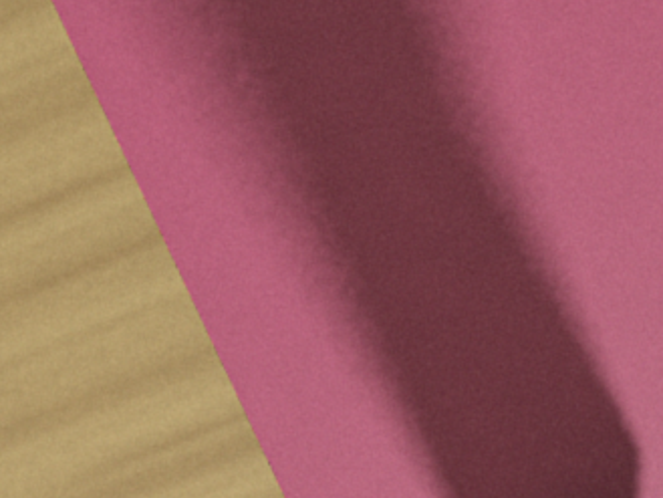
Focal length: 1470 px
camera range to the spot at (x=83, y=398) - 0.105 meters.
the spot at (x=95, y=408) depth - 0.105 meters.
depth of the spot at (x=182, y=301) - 0.103 meters.
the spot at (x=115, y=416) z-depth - 0.105 meters.
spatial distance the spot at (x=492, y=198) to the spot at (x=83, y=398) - 0.032 meters.
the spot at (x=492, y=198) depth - 0.101 meters.
